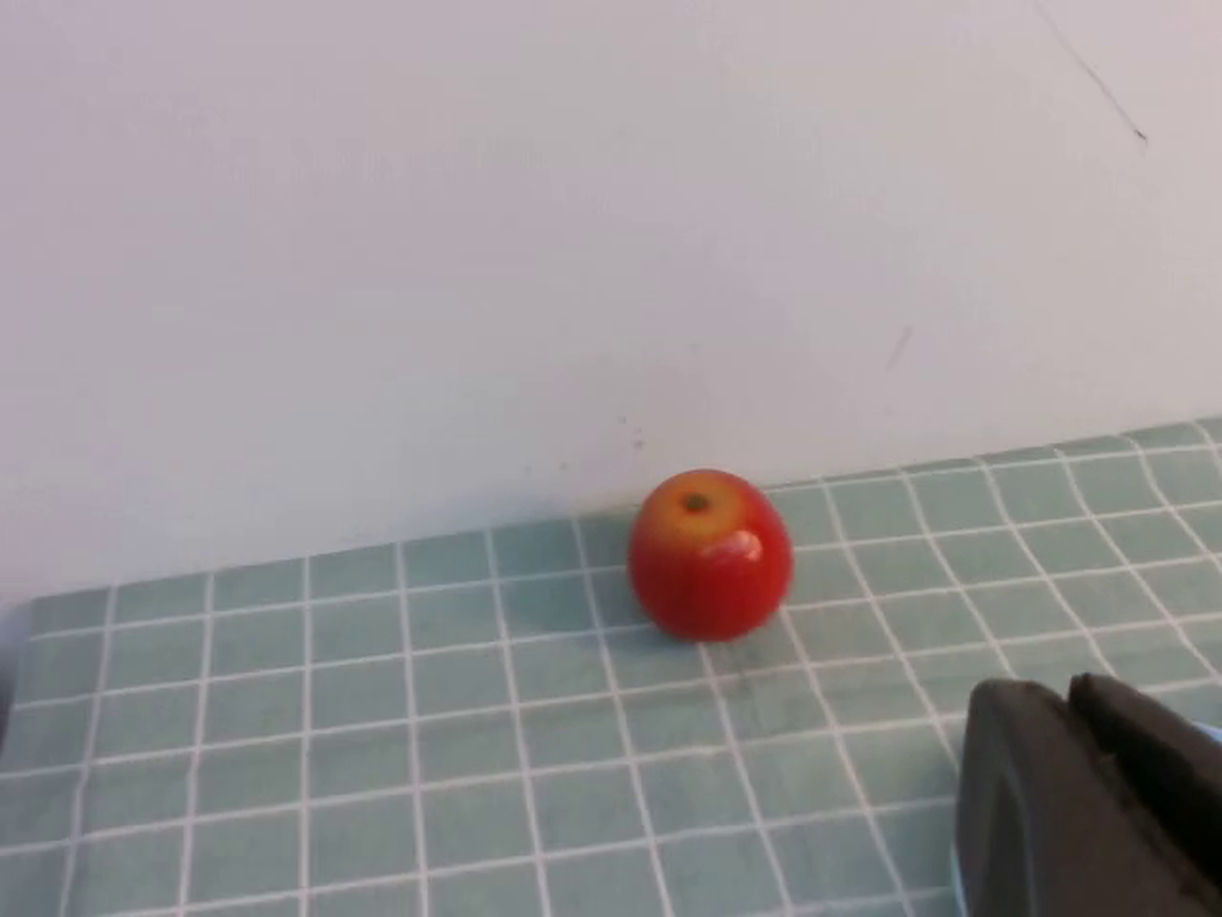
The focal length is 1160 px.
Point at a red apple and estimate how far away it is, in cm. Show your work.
Location: (711, 553)
Edge pixels: (710, 470), (710, 639)
Apparent span = 639 - 470 = 169 px
Actual span ~ 8.5 cm
Depth = focal length * actual span / apparent span = 1160 * 8.5 / 169 = 58.3 cm
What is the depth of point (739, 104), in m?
0.513
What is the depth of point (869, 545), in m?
0.653
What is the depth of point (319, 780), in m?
0.538
